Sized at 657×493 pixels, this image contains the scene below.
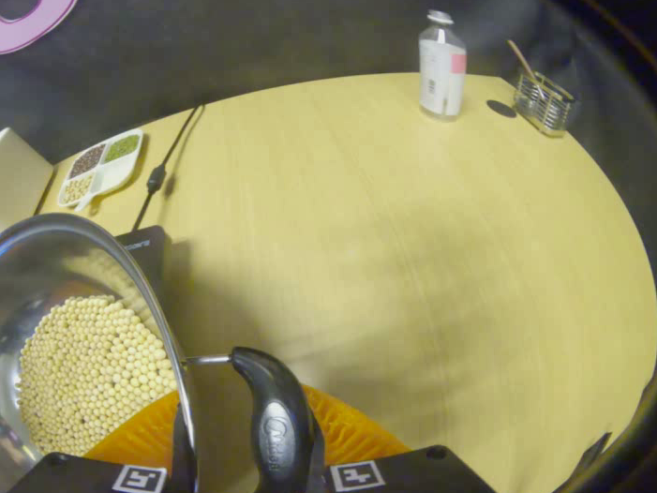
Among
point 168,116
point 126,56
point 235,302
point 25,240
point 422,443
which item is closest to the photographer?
point 25,240

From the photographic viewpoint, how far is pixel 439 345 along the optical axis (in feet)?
0.757

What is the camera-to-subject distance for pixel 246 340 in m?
0.236

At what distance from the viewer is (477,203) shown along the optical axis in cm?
30.5

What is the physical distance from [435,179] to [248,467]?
1.197 ft

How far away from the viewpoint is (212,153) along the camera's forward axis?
36.8 cm

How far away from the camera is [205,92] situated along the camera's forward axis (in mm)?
420

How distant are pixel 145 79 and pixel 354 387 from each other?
1.810ft

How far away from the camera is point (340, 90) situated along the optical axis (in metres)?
0.437

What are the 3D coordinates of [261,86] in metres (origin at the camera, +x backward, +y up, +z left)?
(-0.445, 0.315, 0.094)

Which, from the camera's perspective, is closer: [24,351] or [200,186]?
[24,351]

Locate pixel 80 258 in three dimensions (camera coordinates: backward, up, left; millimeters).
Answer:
(-149, -6, 162)

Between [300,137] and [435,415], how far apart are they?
37.7 cm

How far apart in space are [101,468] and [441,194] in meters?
0.352

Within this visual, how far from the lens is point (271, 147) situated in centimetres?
36.4

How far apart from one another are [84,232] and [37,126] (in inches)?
16.08

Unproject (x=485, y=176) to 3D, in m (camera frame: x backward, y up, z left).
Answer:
(-0.325, 0.095, -0.198)

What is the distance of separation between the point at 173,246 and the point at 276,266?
4.64 inches

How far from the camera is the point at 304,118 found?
1.299 feet

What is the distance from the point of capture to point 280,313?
250mm

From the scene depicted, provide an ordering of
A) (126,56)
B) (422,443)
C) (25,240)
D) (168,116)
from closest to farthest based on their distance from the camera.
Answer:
(25,240), (422,443), (126,56), (168,116)

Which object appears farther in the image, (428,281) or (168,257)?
(428,281)
